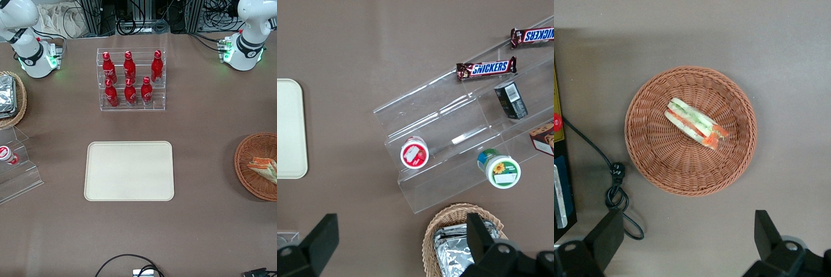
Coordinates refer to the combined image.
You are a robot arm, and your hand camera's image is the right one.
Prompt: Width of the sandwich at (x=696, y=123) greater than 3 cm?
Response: yes

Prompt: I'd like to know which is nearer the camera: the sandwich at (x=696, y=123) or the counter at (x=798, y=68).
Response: sandwich

